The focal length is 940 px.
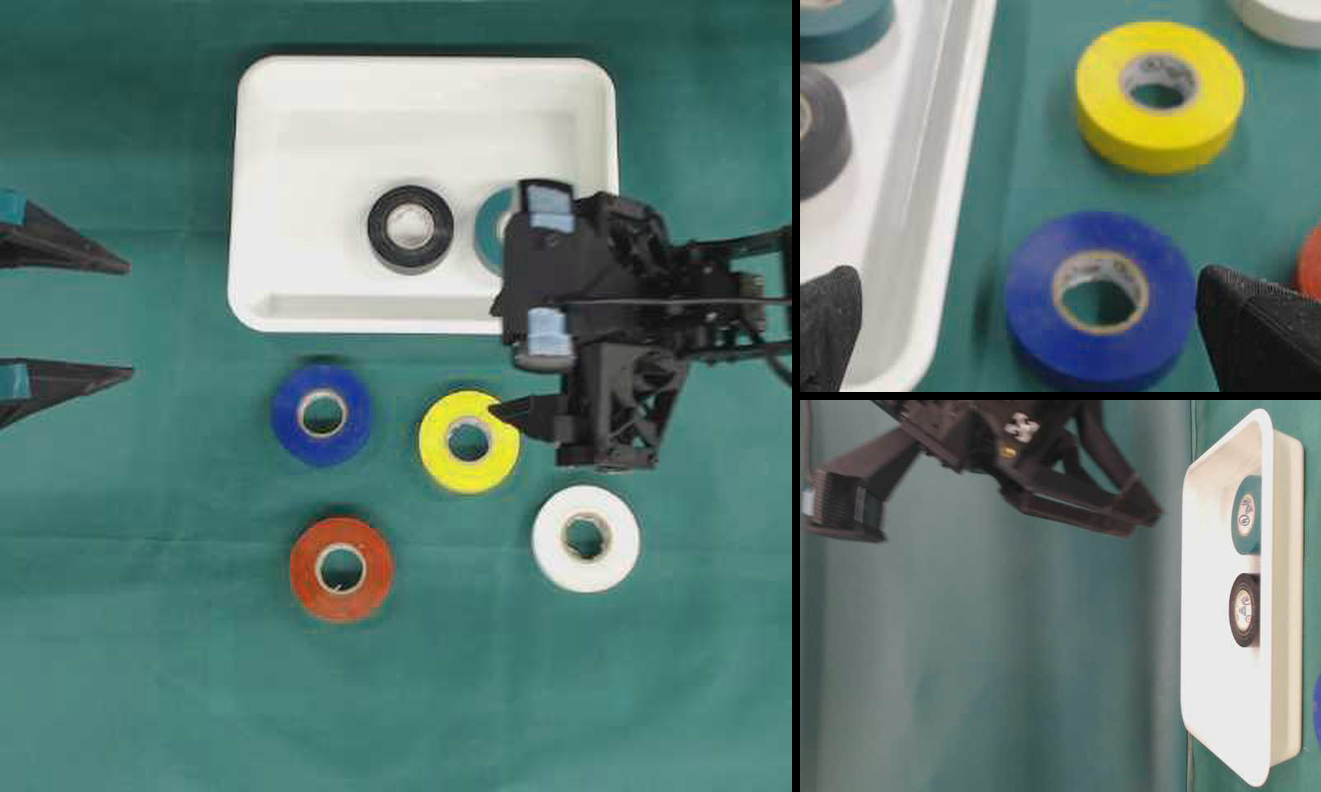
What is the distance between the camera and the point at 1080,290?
380 mm

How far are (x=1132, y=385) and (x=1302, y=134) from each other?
0.154 metres

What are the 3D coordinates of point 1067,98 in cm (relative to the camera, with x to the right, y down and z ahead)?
(0.3, -4.5, 43.9)

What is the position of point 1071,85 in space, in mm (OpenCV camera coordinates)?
(5, -52, 444)

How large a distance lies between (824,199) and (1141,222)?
135 mm

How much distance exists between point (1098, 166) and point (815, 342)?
0.284 m

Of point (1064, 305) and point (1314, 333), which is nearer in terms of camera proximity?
point (1314, 333)

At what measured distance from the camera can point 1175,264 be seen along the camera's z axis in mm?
368

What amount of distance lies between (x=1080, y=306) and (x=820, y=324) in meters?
0.240

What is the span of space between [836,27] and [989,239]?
0.410 feet

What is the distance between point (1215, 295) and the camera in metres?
0.150

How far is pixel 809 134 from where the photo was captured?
0.391m

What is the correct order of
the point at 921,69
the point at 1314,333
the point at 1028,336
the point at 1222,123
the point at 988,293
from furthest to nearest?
the point at 921,69 > the point at 1222,123 > the point at 988,293 > the point at 1028,336 > the point at 1314,333

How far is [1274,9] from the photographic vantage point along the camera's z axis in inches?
17.78

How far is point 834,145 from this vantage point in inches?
15.35

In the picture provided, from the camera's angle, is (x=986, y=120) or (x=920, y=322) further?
(x=986, y=120)

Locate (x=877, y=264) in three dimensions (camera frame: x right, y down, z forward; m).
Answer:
(-0.075, 0.028, 0.381)

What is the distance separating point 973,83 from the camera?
387 mm

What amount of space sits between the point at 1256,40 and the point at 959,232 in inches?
7.04

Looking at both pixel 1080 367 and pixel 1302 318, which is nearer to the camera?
pixel 1302 318

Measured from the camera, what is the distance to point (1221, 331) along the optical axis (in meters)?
0.147

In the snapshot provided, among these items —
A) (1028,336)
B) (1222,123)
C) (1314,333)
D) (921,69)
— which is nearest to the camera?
(1314,333)

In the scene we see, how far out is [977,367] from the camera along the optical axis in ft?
1.179
